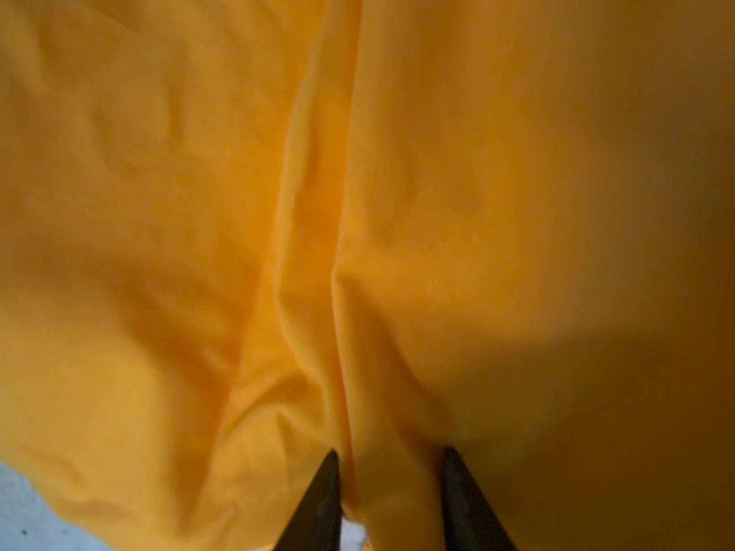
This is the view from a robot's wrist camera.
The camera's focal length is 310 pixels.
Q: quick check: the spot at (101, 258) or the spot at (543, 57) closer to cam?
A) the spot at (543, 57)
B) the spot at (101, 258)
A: A) the spot at (543, 57)
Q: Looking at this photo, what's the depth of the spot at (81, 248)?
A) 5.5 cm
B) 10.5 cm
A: B) 10.5 cm
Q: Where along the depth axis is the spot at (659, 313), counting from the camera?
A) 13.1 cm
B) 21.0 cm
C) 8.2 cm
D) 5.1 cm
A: C) 8.2 cm
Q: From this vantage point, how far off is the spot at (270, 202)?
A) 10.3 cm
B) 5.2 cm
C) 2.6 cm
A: A) 10.3 cm
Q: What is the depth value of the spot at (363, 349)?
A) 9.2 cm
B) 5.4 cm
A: A) 9.2 cm
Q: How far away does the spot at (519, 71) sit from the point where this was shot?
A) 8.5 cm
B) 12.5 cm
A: A) 8.5 cm
